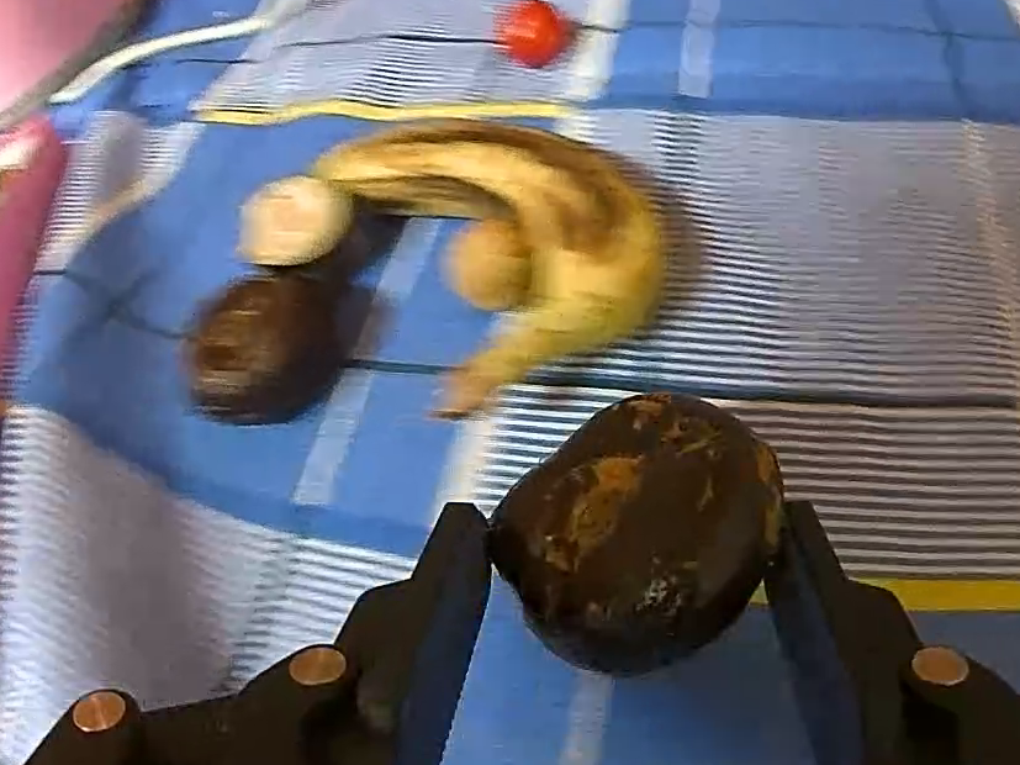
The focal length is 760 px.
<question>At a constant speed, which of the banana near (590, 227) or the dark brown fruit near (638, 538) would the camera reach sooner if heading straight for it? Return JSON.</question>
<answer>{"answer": "the dark brown fruit"}</answer>
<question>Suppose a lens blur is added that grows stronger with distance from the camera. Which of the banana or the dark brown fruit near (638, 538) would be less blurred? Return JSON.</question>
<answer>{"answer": "the dark brown fruit"}</answer>
